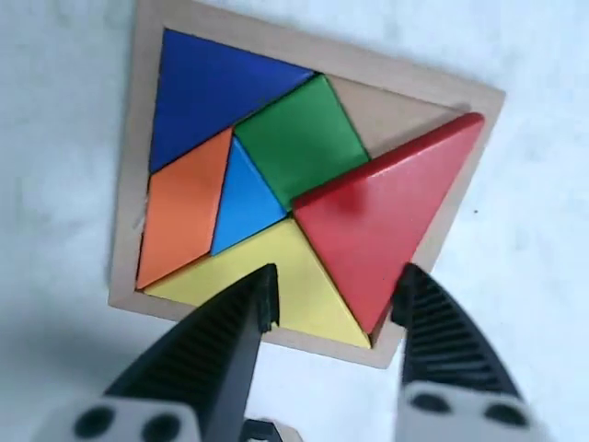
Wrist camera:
### Viewed from the camera, which direction does the red triangle at (364, 221) move if it trades places with the blue triangle at (250, 207): right or left?
(1) left (2) right
1

### Treating the picture as a map oriented with north at the top, which is further south: the green square or the red triangle at (364, 221)?
(1) the green square (2) the red triangle
2

### To keep the red triangle at (364, 221) from colliding with the blue triangle at (250, 207), which sideways direction in the image should it not be moved, left or right?
(1) left (2) right
1

